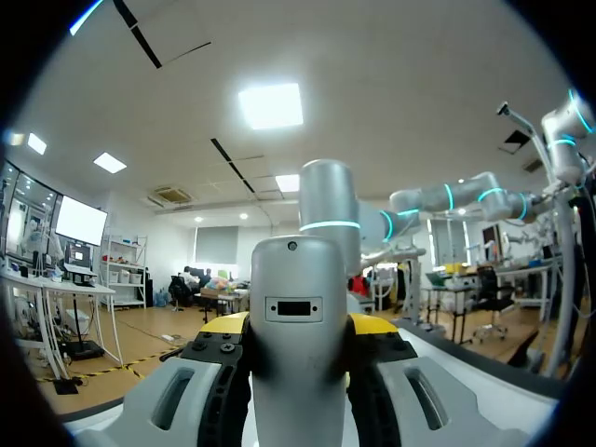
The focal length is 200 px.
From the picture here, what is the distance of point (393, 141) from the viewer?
2.294 metres

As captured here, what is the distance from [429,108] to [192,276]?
6448 millimetres

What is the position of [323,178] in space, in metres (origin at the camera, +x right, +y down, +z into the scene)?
(0.033, -0.082, 0.302)

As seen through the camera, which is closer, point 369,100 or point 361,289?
point 369,100

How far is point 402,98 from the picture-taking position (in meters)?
1.558

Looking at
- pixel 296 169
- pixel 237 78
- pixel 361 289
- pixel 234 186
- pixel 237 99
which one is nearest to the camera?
pixel 237 78

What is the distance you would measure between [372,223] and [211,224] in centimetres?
587.2

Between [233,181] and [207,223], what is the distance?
2.651 metres

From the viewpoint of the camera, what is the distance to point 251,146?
2441 mm

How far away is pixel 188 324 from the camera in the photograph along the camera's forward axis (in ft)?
9.417

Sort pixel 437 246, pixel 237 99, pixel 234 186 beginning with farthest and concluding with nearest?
pixel 437 246 > pixel 234 186 > pixel 237 99

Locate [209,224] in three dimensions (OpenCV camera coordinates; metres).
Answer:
(-2.797, -0.175, 5.498)

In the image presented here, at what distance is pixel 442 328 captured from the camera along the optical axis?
1625 mm

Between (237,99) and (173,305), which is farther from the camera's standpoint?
(173,305)

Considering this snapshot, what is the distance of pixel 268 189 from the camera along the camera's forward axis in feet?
12.347

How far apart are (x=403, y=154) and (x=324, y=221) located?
9.691 ft

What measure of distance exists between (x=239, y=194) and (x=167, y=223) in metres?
2.864

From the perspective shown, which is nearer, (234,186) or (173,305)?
(234,186)

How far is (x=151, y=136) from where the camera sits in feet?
5.920

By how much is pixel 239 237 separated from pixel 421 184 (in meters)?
4.851

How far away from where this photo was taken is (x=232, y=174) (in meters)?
3.121

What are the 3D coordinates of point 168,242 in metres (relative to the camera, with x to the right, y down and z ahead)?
(-3.937, 0.348, 4.802)

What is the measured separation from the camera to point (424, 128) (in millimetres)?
1953
